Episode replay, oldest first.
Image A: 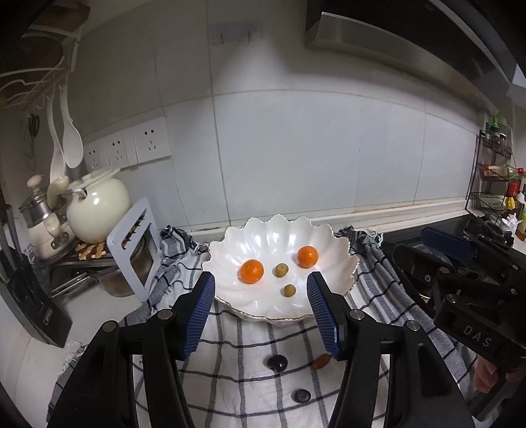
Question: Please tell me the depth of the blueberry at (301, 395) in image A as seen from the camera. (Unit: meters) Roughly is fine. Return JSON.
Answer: {"answer_m": 0.19}

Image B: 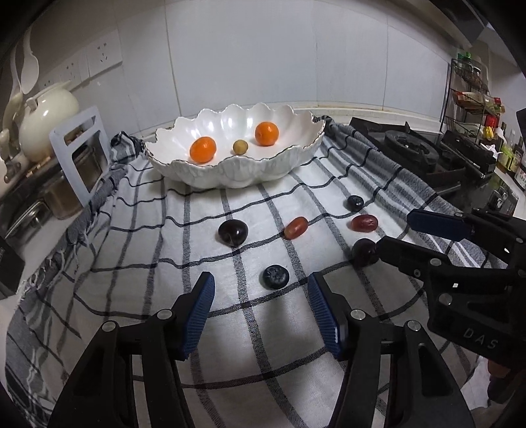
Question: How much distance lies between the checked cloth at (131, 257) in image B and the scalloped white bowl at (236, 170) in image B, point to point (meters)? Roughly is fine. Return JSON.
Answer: {"answer_m": 0.16}

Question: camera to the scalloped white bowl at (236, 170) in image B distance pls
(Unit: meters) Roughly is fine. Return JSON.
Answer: {"answer_m": 0.21}

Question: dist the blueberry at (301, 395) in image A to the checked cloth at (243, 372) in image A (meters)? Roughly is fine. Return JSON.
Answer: {"answer_m": 0.09}

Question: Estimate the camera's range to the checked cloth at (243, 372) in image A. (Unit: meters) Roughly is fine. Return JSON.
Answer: {"answer_m": 0.24}

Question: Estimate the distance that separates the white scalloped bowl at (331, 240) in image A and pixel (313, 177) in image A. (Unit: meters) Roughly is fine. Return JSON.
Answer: {"answer_m": 0.16}

